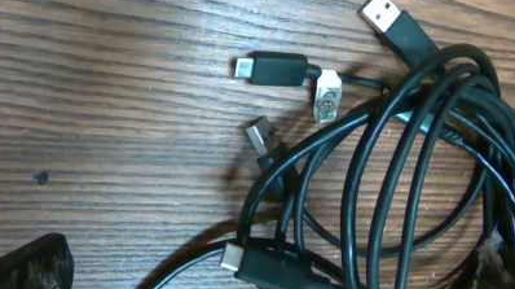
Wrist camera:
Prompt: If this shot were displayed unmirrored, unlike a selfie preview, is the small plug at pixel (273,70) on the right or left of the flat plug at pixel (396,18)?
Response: Left

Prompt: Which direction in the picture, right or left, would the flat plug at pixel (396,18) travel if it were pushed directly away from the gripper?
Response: Right

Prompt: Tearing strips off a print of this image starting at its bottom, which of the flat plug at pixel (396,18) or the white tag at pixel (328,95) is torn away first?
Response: The white tag

